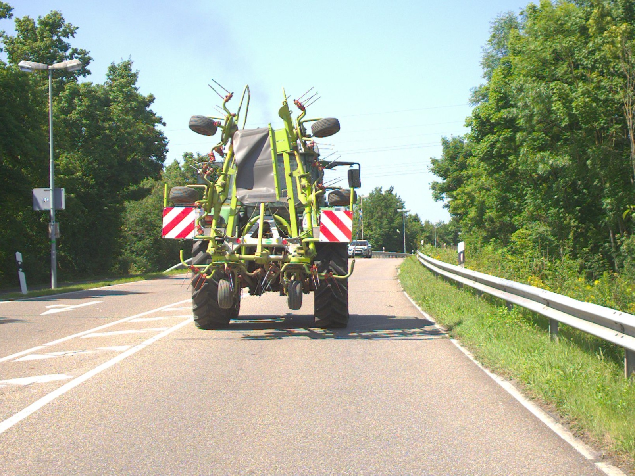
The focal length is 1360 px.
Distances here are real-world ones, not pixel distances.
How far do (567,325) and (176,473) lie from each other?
8375 millimetres

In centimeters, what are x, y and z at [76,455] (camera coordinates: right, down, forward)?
(-160, 143, 902)

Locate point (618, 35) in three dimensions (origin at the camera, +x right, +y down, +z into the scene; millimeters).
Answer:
(7887, -5253, 35497)

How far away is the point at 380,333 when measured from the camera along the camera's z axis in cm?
1926

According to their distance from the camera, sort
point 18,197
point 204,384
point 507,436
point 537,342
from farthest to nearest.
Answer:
point 18,197, point 537,342, point 204,384, point 507,436

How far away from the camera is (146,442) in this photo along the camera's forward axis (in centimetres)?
956

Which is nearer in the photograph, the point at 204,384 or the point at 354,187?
the point at 204,384

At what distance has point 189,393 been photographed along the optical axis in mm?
12241

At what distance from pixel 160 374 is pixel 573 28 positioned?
27535 mm

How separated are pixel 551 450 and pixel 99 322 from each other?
1347cm

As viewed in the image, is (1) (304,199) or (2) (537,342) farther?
(1) (304,199)

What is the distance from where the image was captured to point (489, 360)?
15034 millimetres

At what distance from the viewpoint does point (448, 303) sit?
2399 cm

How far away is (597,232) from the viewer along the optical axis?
42.4m

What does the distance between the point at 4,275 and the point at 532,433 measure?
38.8 meters

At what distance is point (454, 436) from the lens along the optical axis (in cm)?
977

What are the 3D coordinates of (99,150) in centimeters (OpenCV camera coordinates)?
(-951, -377, 5928)

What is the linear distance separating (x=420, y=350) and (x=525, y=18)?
102 feet

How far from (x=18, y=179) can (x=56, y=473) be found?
39.6 m

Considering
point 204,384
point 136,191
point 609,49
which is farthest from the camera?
point 136,191

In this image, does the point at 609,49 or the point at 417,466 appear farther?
the point at 609,49

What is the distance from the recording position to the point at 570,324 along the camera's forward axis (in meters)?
15.9

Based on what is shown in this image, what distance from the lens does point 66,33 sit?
60216mm
